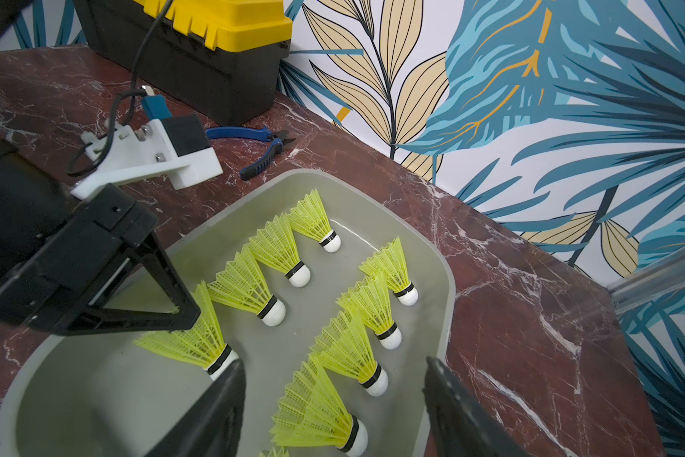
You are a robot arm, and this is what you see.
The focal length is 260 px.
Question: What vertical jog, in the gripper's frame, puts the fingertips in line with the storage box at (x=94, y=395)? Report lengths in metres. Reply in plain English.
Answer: For the arm to point straight at the storage box at (x=94, y=395), its up/down shift in gripper coordinates is 0.111 m down.

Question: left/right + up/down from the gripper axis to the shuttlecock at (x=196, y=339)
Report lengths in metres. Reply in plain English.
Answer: The in-plane displacement from the gripper axis to the shuttlecock at (x=196, y=339) amounts to 0.117 m left and 0.088 m down.

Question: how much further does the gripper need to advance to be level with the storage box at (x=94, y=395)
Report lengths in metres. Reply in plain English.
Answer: The fingertips would draw level with the storage box at (x=94, y=395) after a forward move of 0.059 m.

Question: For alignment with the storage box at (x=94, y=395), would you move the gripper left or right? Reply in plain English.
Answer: For alignment with the storage box at (x=94, y=395), the direction of travel is left.

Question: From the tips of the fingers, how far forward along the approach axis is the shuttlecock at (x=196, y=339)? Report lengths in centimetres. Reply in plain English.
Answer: Only counting the approach direction, the shuttlecock at (x=196, y=339) is forward of the fingertip plane by 8.9 cm.

